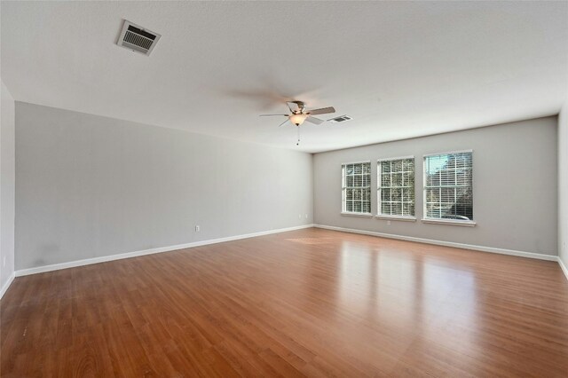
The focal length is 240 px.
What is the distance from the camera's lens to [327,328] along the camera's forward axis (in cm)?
229

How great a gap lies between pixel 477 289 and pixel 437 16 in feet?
10.7

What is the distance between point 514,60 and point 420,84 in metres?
0.91

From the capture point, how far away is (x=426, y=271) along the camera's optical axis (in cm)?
388

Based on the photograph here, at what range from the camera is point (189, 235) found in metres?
5.69

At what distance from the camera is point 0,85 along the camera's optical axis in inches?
118

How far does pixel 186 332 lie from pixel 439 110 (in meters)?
4.96

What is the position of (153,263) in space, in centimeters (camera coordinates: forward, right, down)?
(437, -239, 137)

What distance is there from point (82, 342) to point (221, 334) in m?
1.19

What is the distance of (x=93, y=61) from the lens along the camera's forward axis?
2.62 metres

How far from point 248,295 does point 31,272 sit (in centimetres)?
369

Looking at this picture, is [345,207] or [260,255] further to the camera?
[345,207]

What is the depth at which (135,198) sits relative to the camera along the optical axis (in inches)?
193

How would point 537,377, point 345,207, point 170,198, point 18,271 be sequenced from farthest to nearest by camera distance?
point 345,207, point 170,198, point 18,271, point 537,377

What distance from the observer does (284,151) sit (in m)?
7.92

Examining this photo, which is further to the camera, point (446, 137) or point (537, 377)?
point (446, 137)

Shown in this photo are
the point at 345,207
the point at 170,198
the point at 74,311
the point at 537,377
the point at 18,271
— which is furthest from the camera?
the point at 345,207

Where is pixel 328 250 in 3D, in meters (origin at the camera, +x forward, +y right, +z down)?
(5.26, 0.98, 1.35)

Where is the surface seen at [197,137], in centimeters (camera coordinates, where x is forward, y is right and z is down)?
(582, -210, -126)

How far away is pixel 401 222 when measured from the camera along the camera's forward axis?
6.55 metres

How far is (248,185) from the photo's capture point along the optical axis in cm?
692

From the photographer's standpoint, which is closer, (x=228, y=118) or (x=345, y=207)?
(x=228, y=118)

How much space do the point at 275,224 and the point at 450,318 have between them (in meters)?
5.60
